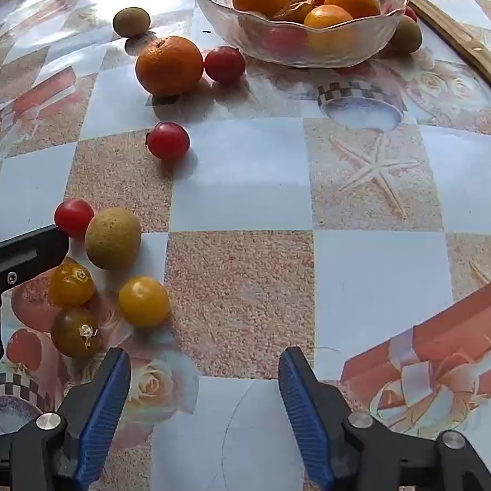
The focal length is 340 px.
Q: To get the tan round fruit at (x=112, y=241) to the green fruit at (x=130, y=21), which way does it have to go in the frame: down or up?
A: up
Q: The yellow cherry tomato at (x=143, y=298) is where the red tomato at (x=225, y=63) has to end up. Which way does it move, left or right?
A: left
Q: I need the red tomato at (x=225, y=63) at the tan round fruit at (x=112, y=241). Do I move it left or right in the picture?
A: left
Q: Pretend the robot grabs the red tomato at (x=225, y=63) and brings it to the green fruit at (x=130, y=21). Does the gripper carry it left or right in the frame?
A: left
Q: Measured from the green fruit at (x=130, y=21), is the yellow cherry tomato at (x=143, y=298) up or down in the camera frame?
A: down
